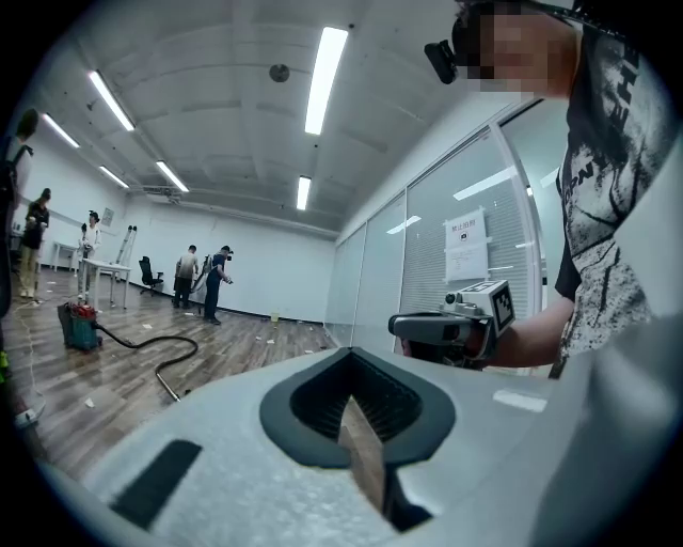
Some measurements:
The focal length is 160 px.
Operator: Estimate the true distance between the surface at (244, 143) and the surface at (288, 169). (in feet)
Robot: Approximately 3.7 feet.
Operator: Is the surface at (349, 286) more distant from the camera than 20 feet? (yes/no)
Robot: No.
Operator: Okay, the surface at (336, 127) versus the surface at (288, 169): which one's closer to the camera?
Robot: The surface at (336, 127).
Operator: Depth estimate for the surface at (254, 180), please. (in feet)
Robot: Approximately 12.0 feet.
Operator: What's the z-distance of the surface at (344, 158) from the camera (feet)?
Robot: Approximately 9.1 feet.
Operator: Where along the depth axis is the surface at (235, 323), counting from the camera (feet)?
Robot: Approximately 9.9 feet.
